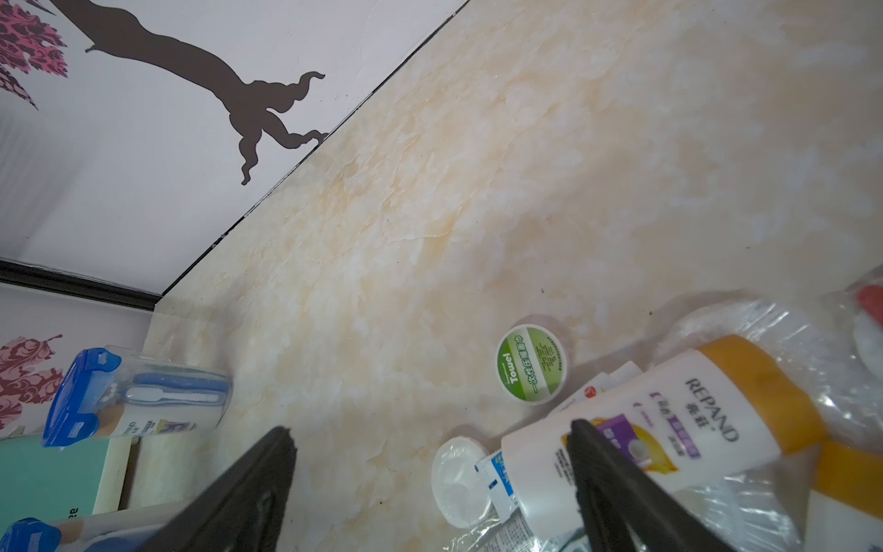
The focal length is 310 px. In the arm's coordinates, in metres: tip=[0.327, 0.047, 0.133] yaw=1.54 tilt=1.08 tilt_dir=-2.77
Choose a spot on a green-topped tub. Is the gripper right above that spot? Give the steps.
Green-topped tub: at (531, 363)
Where the gripper would land: (532, 441)
Offset right in the image ≈ -0.006 m
Offset up in the image ≈ 0.042 m
Image right, in the arm's axes = (cos(yaw), sin(yaw)) = (cos(1.54), sin(1.54)) = (0.031, 1.000)
Image up, in the arm's axes = (-sin(yaw), cos(yaw)) = (-1.000, 0.031)
Move = offset right * image right + offset up * image up = -0.006 * (0.031, 1.000) + 0.042 * (-1.000, 0.031) = (-0.042, -0.005) m
New position = tip + move = (0.327, 0.047) + (-0.042, -0.005) = (0.285, 0.042) m
Length of the move = sqrt((-0.042)^2 + (-0.005)^2) = 0.042 m
Lined up (within 0.02 m)? 0.042 >= 0.02, so no
